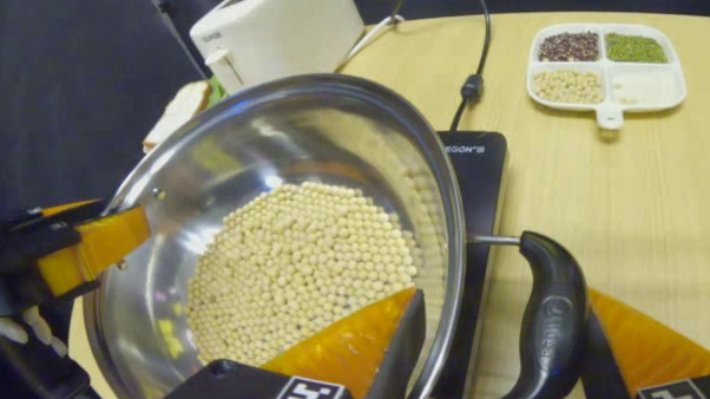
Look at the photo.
Tell me which of the spot at pixel 626,99 and the spot at pixel 373,71 sits nearer to the lens. Tell me briefly.
Answer: The spot at pixel 626,99 is closer.
Am I right that the spot at pixel 541,154 is closer to the camera than the spot at pixel 353,4, or not? (Y/N)
Answer: Y
I'm trying to figure out how much farther back the spot at pixel 445,69 is than the spot at pixel 678,392. Any idea, in centimeters? Tell me briefly.
Answer: by 33.4 centimetres
Depth reading at the spot at pixel 314,109, in centimeters? Tell me briefly.
Answer: 24.1 centimetres, roughly.
Could you work out the distance between the spot at pixel 353,4 and the spot at pixel 314,109, in centimeters? Tell me briefly.
Answer: roughly 34.2 centimetres
